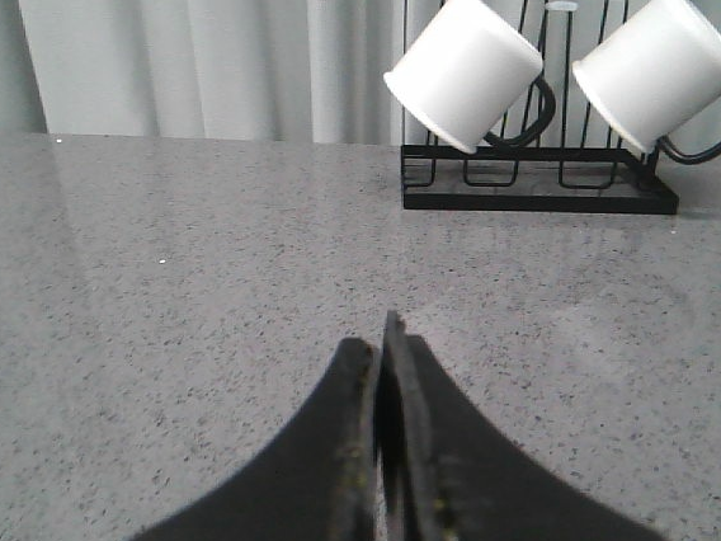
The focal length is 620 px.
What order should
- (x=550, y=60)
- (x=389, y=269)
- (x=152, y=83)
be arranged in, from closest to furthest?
(x=389, y=269)
(x=550, y=60)
(x=152, y=83)

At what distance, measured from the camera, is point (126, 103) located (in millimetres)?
677

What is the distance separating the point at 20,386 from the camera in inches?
12.89

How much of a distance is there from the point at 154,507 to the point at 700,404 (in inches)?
10.21

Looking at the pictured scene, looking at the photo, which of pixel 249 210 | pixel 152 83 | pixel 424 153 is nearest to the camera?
pixel 249 210

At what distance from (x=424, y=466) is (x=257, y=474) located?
18mm

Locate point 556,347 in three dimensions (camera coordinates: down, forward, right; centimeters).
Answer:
(4.3, 35.6, 11.1)

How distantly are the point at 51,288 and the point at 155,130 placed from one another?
332 millimetres

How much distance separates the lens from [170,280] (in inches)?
16.59

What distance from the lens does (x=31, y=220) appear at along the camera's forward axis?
502 millimetres

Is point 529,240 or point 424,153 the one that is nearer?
point 529,240

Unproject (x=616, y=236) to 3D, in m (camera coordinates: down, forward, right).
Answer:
(-0.026, 0.481, 0.198)

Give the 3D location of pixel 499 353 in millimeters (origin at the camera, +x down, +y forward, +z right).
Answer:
(46, 351, 78)

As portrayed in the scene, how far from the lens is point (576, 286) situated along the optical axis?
41.5 centimetres

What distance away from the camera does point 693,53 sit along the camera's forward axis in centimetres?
42.6

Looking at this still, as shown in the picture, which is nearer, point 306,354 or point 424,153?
point 306,354

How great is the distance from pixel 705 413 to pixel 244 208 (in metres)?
0.363

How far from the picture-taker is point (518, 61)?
0.440 metres

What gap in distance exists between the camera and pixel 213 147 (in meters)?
0.663

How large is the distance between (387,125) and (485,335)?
36.7 centimetres

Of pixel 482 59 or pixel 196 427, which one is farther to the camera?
pixel 482 59

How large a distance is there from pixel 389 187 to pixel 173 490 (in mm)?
358

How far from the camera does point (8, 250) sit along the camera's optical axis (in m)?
0.457
